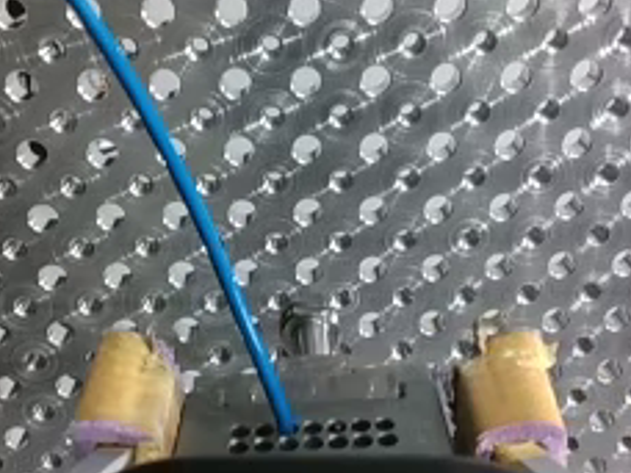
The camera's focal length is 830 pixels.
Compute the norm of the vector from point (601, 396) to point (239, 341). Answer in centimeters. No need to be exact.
13 cm
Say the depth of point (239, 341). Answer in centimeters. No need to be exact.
27 cm
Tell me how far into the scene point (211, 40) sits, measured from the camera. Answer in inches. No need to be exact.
9 in
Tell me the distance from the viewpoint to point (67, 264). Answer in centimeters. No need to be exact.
26 cm
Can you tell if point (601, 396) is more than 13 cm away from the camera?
yep
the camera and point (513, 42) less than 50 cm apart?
yep
